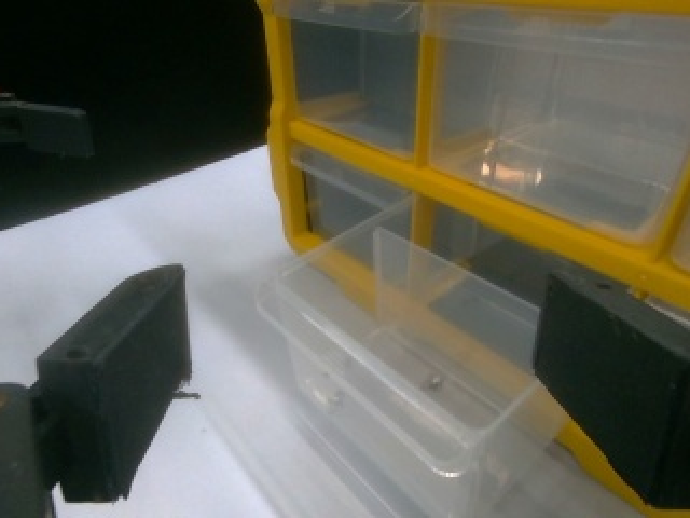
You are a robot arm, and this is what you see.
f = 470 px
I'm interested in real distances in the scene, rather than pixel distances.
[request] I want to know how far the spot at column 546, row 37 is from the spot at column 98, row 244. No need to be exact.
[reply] The distance is about 41 centimetres.
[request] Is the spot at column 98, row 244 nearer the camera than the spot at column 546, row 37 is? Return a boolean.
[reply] False
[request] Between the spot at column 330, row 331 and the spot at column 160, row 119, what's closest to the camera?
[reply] The spot at column 330, row 331 is in front.
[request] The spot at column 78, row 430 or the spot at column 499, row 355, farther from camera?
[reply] The farther one is the spot at column 499, row 355.
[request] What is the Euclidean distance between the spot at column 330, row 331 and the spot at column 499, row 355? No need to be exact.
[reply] 9 centimetres
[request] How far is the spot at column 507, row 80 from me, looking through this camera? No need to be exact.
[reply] Estimated at 21 centimetres.
